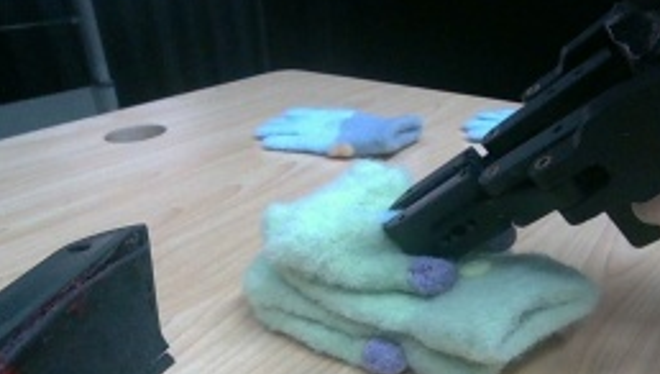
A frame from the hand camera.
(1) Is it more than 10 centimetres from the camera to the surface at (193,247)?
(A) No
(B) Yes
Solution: B
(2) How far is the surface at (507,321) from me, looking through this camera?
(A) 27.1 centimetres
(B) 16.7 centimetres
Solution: B
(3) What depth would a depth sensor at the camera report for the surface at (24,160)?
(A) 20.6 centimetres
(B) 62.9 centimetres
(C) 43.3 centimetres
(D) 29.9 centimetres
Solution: C
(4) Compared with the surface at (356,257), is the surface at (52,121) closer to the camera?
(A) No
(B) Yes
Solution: A
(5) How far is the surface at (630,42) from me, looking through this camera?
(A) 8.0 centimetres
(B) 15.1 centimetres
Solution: B
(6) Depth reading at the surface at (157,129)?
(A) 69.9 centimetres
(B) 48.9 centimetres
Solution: B
